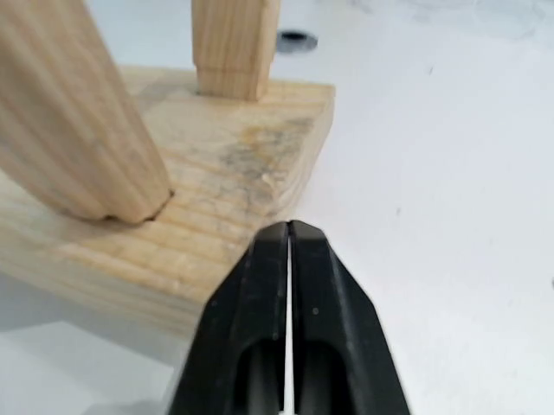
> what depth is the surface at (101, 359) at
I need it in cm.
around 10.8 cm
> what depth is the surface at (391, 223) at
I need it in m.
around 0.152 m
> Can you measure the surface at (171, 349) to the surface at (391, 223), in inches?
around 5.0 in
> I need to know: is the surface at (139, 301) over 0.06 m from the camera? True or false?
true
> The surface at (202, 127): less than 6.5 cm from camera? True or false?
false
